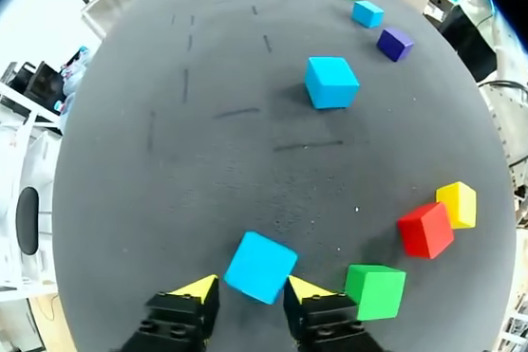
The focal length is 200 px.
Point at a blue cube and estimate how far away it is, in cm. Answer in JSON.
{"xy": [262, 264], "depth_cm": 10.1}
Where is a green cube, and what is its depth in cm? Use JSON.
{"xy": [376, 286], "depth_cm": 8.9}
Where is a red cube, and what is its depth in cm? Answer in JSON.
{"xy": [420, 231], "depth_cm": 9.3}
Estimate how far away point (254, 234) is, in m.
0.105
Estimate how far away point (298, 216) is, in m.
0.129
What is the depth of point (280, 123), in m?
0.139
